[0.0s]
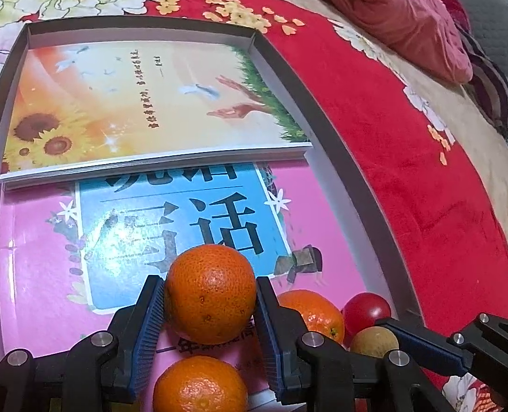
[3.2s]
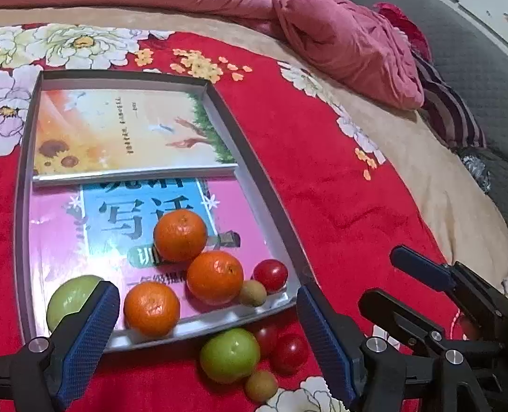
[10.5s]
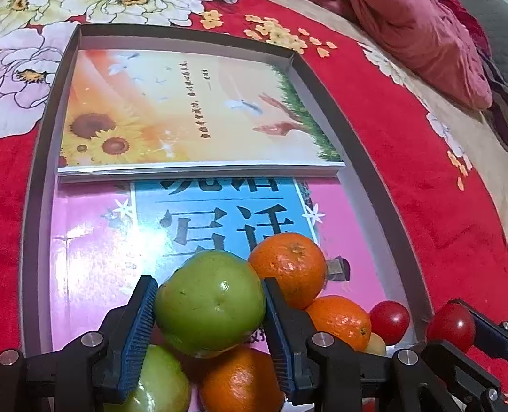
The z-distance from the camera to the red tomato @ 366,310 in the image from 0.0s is 5.8 inches.
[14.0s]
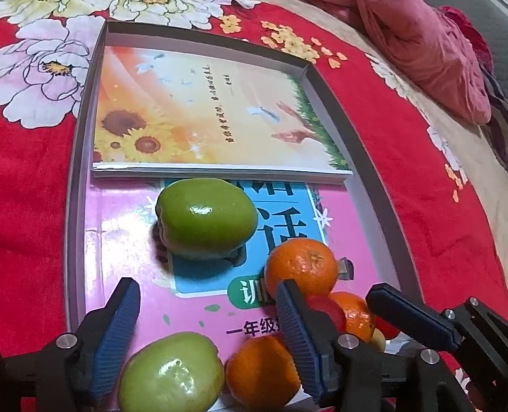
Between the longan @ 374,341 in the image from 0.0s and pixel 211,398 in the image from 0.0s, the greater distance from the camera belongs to the longan @ 374,341 in the image from 0.0s.
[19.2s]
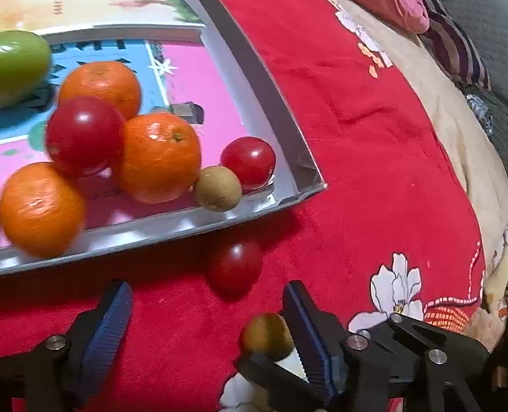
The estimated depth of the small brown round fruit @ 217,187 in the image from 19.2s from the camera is 5.3 inches.
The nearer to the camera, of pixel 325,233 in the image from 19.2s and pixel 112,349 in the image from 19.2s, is pixel 112,349 in the image from 19.2s.
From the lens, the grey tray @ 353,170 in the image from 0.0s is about 7.8 inches away.
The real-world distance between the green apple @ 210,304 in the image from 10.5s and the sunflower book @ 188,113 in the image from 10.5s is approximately 5.9 inches.
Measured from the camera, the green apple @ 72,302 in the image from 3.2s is 5.4 inches away.
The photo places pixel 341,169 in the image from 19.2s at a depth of 8.7 inches.
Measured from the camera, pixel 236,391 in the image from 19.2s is 4.9 inches away.
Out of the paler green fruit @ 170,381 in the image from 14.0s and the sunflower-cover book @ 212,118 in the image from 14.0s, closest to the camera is the paler green fruit.
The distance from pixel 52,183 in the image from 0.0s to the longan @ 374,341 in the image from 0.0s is 7.2 inches.
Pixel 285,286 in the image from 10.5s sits 5.1 inches from the camera.
